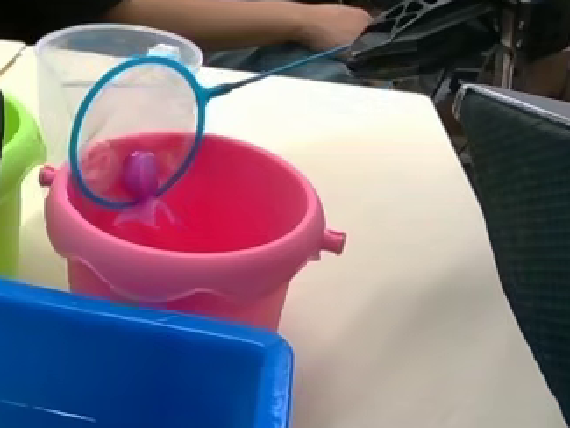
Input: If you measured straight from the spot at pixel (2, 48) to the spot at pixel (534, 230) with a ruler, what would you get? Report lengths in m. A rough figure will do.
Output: Around 0.74m, point to point.
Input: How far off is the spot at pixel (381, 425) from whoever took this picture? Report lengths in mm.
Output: That's 321mm.
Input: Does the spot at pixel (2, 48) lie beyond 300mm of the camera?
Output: Yes.
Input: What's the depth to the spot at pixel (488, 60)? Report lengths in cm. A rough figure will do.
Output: It's 32cm away.
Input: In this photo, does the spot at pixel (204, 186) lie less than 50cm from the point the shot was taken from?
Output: Yes.
